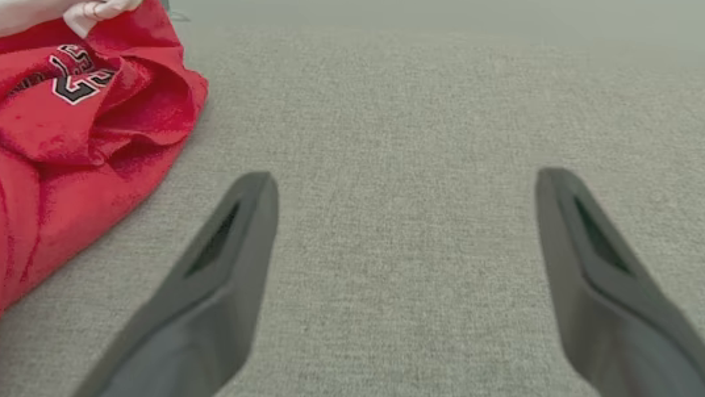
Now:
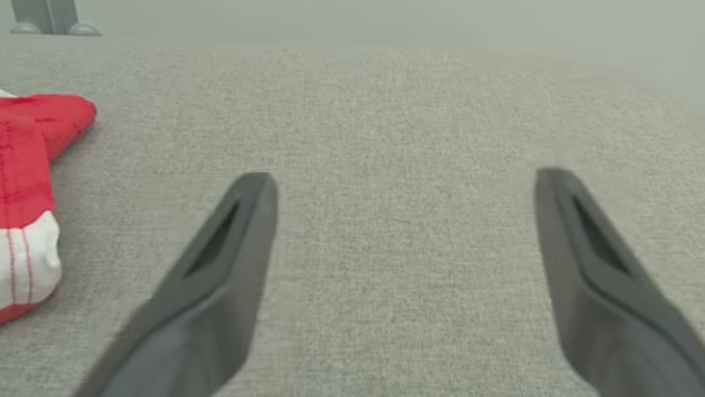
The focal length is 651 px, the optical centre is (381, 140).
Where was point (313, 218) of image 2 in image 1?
[425, 201]
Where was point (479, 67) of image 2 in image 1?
[579, 55]
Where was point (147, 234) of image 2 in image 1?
hidden
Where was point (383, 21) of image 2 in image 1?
[466, 11]
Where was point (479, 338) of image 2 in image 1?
hidden
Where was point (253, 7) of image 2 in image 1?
out of view
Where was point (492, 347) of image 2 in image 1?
hidden
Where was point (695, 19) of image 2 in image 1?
out of view
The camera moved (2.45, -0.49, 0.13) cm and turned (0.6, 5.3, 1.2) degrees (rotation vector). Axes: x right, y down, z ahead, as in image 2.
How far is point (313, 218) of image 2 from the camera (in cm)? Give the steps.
Same point in image 1: (425, 201)
Lens distortion: small
With the camera's turn undone = (425, 201) rotated by (-0.6, -5.3, -1.2) degrees = (366, 207)
Disparity in x = 366 − 313 = 53 px
Pixels from centre = 366 − 381 = -15 px
Depth = (focal length × move right − pixels from centre × move ahead) ÷ disparity = (651 × 2.45 − (-15) × 0.13) ÷ 53 = (1594.95 − (-1.95)) ÷ 53 = 1596.9 ÷ 53 = 30.1 cm
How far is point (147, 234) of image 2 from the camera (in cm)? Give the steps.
Same point in image 1: hidden, so can't triangulate
Depth by eye ≈ 28.8 cm
